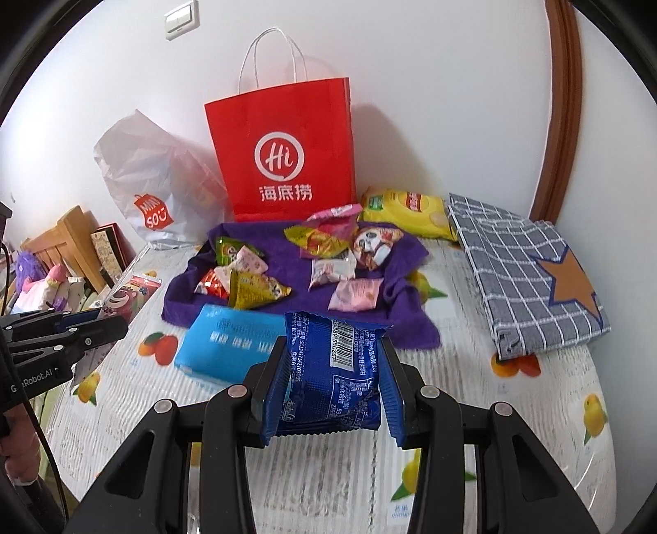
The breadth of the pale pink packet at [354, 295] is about 41 millimeters.
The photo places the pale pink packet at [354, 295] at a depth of 316 millimeters.
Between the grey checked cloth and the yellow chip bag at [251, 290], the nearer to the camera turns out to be the yellow chip bag.
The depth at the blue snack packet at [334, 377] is 101 millimeters.
